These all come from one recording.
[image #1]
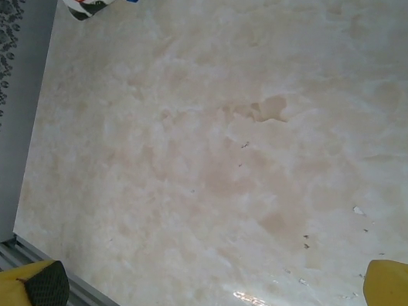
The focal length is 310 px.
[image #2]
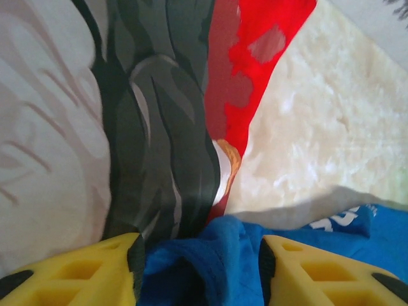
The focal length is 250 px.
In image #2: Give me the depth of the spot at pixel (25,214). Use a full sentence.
Judging by eye, the spot at pixel (25,214) is 6.1 centimeters from the camera.

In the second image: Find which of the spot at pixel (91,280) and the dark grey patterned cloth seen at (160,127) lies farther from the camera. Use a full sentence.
Between the spot at pixel (91,280) and the dark grey patterned cloth seen at (160,127), the more distant from the lens is the dark grey patterned cloth seen at (160,127).

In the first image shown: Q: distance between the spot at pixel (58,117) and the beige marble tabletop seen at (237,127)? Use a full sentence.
distance from the spot at pixel (58,117) to the beige marble tabletop seen at (237,127) is roughly 38.5 centimeters

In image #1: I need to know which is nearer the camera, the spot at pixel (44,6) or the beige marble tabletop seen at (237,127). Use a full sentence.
Of the two, the spot at pixel (44,6) and the beige marble tabletop seen at (237,127), the one nearest the camera is the beige marble tabletop seen at (237,127).

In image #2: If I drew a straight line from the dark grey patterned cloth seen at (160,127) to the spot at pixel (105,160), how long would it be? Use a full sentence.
The actual distance between the dark grey patterned cloth seen at (160,127) and the spot at pixel (105,160) is close to 2.4 centimeters.

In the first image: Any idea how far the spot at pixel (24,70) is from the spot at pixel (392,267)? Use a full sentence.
The segment joining the spot at pixel (24,70) and the spot at pixel (392,267) has a length of 74.9 centimeters.

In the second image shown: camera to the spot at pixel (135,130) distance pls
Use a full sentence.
The scene depth at the spot at pixel (135,130) is 8.4 centimeters.

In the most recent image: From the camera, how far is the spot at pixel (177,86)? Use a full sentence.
The distance from the camera to the spot at pixel (177,86) is 9.5 centimeters.

